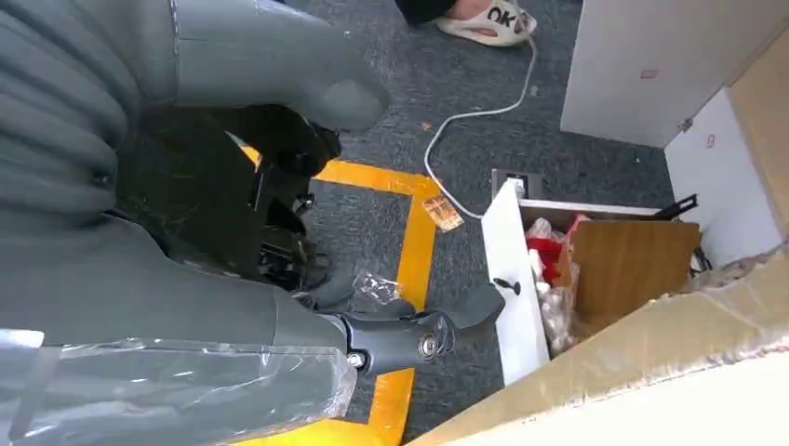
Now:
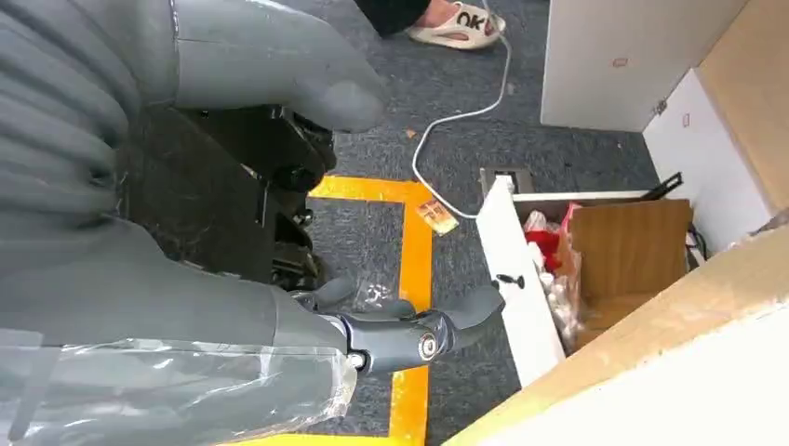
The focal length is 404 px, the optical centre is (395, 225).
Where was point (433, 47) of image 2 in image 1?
[460, 40]
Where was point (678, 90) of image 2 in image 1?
[707, 109]
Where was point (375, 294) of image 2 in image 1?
[371, 283]
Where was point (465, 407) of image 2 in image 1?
[447, 405]
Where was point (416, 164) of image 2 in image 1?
[428, 158]
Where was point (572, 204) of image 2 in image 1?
[579, 216]
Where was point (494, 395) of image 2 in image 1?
[477, 395]
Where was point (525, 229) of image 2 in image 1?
[528, 236]
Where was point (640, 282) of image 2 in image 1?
[638, 302]
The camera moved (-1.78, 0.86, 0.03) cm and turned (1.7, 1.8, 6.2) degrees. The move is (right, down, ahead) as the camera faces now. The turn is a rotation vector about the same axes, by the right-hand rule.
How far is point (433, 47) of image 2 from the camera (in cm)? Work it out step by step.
Same point in image 1: (460, 40)
Lens distortion: small
Corrected for the turn = (460, 40) rotated by (-1.7, -1.8, -6.2) degrees = (427, 50)
Parallax in x = 427 − 433 = -6 px, too small to triangulate
Depth ≈ 131.8 cm
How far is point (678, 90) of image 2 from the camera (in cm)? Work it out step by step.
Same point in image 1: (707, 109)
Lens distortion: small
Corrected for the turn = (707, 109) rotated by (-1.7, -1.8, -6.2) degrees = (671, 93)
Parallax in x = 671 − 678 = -7 px, too small to triangulate
Depth ≈ 103.9 cm
